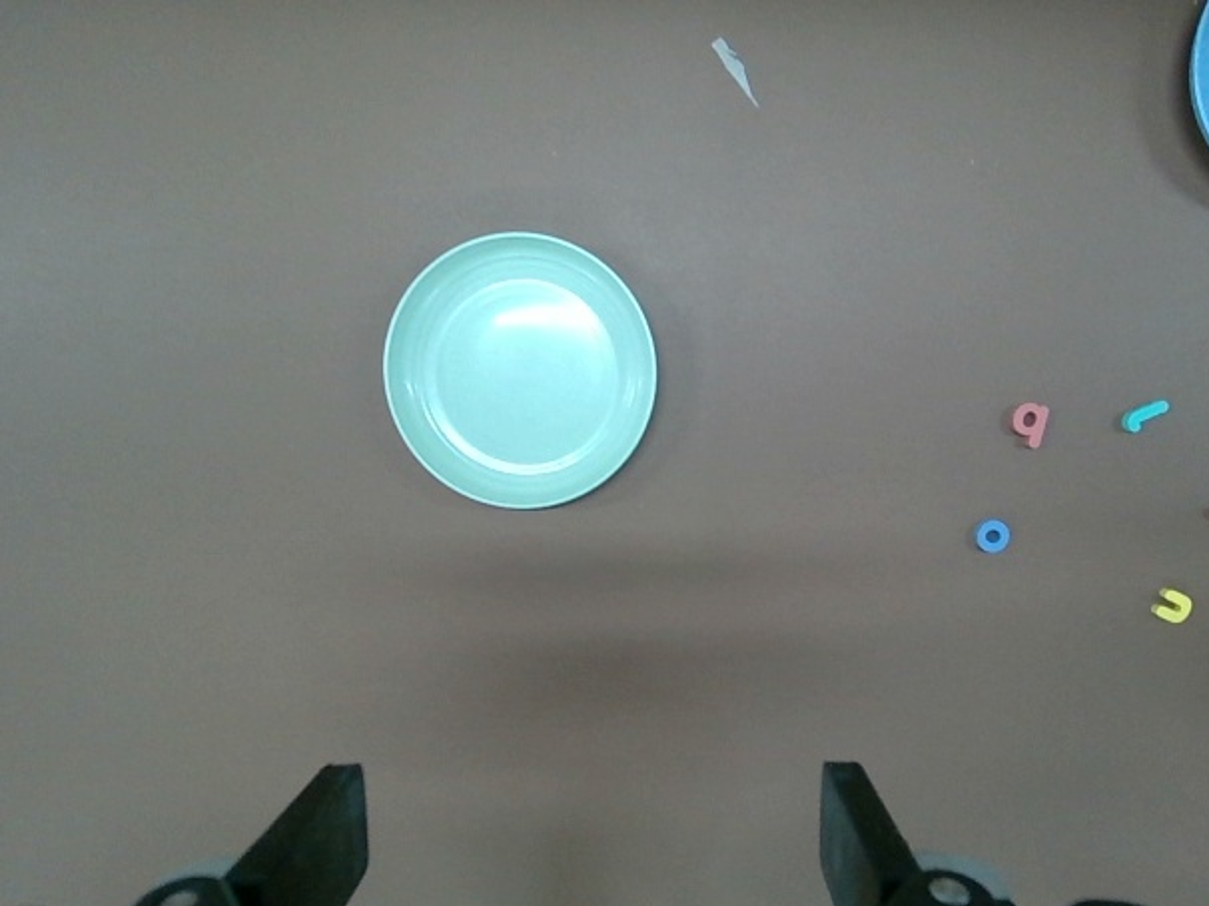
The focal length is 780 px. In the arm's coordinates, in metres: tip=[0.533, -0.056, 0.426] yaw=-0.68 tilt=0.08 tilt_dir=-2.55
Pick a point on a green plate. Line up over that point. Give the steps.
Green plate: pixel (517, 370)
Spot straight below the gripper: (645, 473)
Error right in the picture ≈ -0.093 m
Error up in the picture ≈ 0.080 m
Picture right, in the arm's axes = (cos(yaw), sin(yaw)) = (cos(-0.68), sin(-0.68)) = (0.778, -0.629)
Picture up, in the arm's axes = (-sin(yaw), cos(yaw)) = (0.629, 0.778)
Move = error right * picture right + error up * picture up = -0.093 * (0.778, -0.629) + 0.080 * (0.629, 0.778) = (-0.022, 0.121) m
Goal = tip + move = (0.533, -0.056) + (-0.022, 0.121) = (0.511, 0.065) m
Distance to move = sqrt((-0.022)^2 + 0.121^2) = 0.123 m
Lined up before moving (within 0.02 m)? 0.123 >= 0.02, so no
